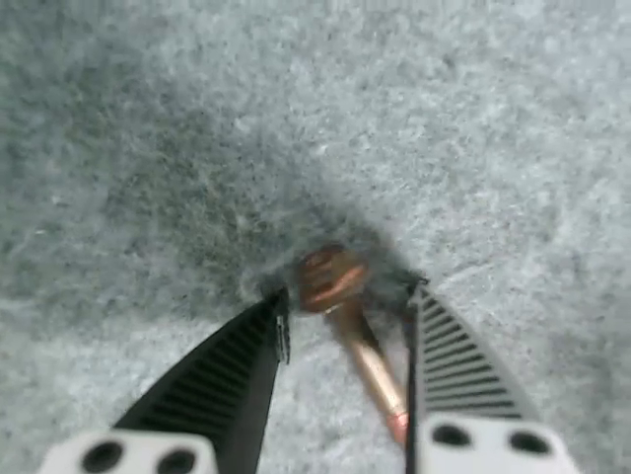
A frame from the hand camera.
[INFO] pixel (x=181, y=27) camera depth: 10.3 cm
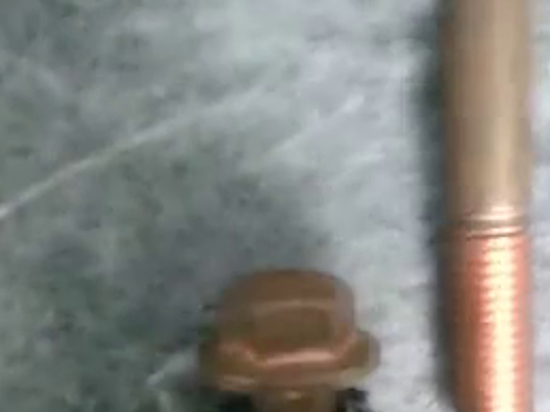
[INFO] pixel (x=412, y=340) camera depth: 11.1 cm
